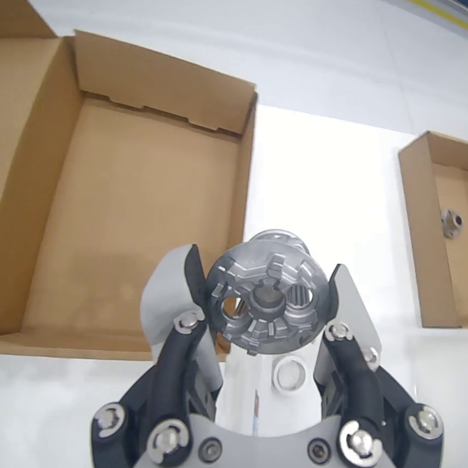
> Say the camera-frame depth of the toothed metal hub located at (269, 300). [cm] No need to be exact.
12cm.
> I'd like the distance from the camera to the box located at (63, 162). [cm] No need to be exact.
Maybe 30cm.
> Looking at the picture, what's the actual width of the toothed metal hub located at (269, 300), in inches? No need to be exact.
Probably around 2in.
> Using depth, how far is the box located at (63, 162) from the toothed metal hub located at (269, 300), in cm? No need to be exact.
Roughly 33cm in a straight line.
